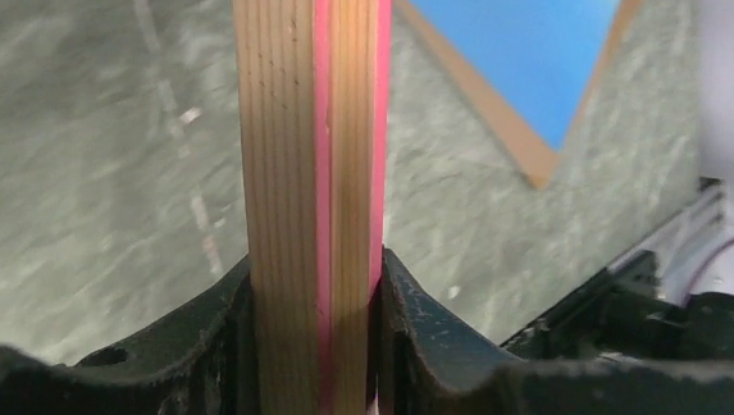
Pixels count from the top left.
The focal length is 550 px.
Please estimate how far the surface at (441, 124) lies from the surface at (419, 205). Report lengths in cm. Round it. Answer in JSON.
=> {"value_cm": 6}
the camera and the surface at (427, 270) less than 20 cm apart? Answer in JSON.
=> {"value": false}
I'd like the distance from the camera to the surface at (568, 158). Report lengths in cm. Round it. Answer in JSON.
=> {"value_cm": 50}
